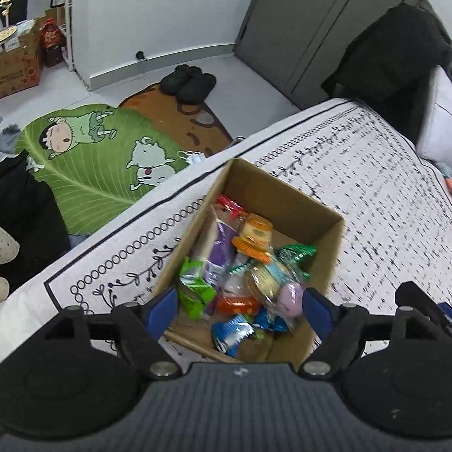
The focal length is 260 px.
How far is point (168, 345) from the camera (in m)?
0.27
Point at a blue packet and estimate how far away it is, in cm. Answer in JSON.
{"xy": [228, 333], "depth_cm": 26.6}
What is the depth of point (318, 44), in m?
0.99
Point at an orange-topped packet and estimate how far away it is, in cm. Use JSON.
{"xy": [255, 235], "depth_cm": 28.1}
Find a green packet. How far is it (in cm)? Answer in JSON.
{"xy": [195, 294], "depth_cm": 22.9}
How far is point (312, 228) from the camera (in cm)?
32.9
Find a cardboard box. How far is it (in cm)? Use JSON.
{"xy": [298, 218], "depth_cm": 32.3}
